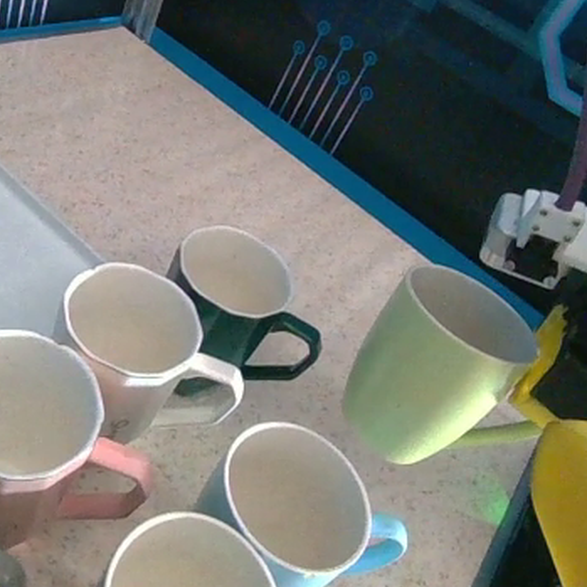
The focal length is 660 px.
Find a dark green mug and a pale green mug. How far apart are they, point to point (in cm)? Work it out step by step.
Dark green mug: at (236, 278), depth ~ 48.1 cm
Pale green mug: at (444, 350), depth ~ 34.4 cm
Gap across the image ~ 10.5 cm
Depth gap = 48.1 - 34.4 = 13.7 cm
Total distance = sqrt(gap across the image**2 + depth gap**2) = sqrt(10.5**2 + 13.7**2) = 17.3 cm
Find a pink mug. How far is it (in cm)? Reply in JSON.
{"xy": [15, 399], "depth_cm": 35.0}
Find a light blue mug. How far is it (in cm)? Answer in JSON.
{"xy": [285, 485], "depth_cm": 38.0}
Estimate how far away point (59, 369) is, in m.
0.34
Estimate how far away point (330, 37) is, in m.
0.82
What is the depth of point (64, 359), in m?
0.34
